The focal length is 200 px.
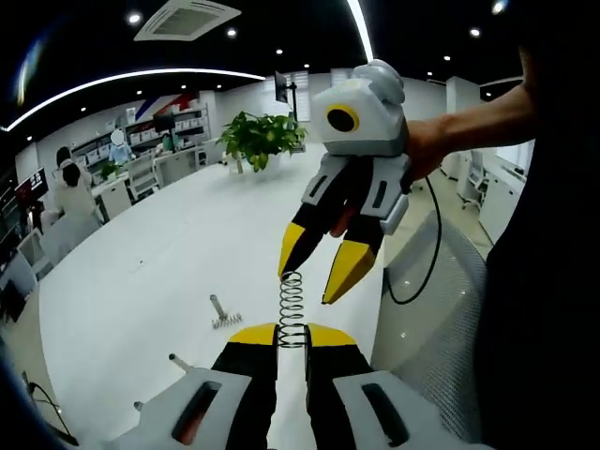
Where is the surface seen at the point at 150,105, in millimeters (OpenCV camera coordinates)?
(-4360, -3864, 3789)

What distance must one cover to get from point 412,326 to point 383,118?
0.286 m

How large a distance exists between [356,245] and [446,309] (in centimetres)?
20.7

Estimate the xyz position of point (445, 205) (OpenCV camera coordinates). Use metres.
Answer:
(2.224, -0.420, 2.306)

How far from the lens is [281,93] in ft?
5.929

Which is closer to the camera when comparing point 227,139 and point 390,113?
point 390,113

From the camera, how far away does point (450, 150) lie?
17.4 cm

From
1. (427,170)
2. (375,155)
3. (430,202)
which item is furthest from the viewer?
(430,202)

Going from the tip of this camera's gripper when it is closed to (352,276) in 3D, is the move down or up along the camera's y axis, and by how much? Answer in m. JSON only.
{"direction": "up", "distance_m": 0.030}

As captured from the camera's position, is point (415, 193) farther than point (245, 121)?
Yes

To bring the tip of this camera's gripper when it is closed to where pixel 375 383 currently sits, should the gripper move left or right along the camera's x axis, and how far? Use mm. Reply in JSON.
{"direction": "right", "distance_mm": 23}

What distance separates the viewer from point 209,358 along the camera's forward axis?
9.40 inches

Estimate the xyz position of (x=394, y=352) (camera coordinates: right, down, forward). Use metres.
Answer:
(0.150, 0.181, 0.235)

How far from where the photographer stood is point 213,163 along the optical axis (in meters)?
1.425

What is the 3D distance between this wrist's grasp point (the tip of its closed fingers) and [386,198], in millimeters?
108

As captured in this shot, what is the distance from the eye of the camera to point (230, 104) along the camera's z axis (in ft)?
18.772

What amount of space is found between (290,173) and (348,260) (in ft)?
2.961

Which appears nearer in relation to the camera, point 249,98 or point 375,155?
point 375,155

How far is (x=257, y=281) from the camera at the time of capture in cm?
37.7

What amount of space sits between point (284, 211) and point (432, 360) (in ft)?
1.802

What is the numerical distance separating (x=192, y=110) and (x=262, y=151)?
640.0cm

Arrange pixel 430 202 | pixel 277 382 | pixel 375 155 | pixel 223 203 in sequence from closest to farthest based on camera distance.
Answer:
pixel 375 155, pixel 277 382, pixel 223 203, pixel 430 202

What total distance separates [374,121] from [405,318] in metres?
0.291

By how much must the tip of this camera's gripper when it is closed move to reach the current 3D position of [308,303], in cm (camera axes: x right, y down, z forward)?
(1.9, 6.2, 21.4)

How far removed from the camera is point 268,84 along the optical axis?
5043 millimetres

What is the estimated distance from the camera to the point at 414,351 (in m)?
0.210

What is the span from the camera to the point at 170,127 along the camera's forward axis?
123.69 inches
